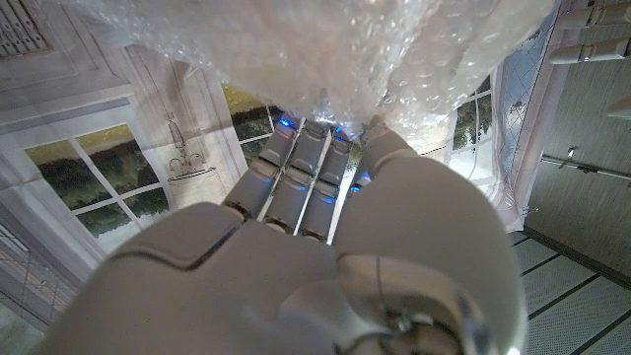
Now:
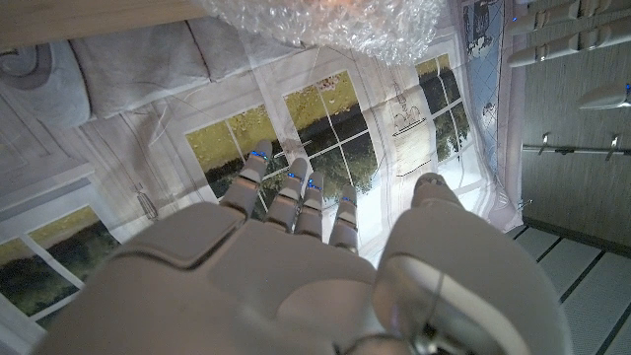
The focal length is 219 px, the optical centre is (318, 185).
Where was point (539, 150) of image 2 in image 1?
[561, 163]
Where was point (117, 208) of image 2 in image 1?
[150, 132]
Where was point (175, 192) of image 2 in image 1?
[203, 127]
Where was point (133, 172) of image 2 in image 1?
[167, 101]
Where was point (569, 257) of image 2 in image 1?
[560, 274]
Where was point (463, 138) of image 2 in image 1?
[483, 132]
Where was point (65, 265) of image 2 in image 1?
[103, 173]
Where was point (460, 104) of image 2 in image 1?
[489, 96]
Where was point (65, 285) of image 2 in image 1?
[102, 191]
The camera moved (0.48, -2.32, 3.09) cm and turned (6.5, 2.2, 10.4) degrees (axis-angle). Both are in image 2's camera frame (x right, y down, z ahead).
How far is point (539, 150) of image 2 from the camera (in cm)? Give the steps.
In image 1: (561, 163)
Lens distortion: small
Corrected for the turn = (561, 163) rotated by (-6.5, -2.2, -10.4) degrees = (534, 148)
Shift in x = 534 − 539 = -5 px, too small to triangulate
Estimated depth ≈ 141.5 cm
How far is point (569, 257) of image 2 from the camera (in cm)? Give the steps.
In image 1: (560, 274)
Lens distortion: small
Corrected for the turn = (560, 274) rotated by (-6.5, -2.2, -10.4) degrees = (565, 254)
Shift in x = 565 − 569 = -4 px, too small to triangulate
Estimated depth ≈ 139.8 cm
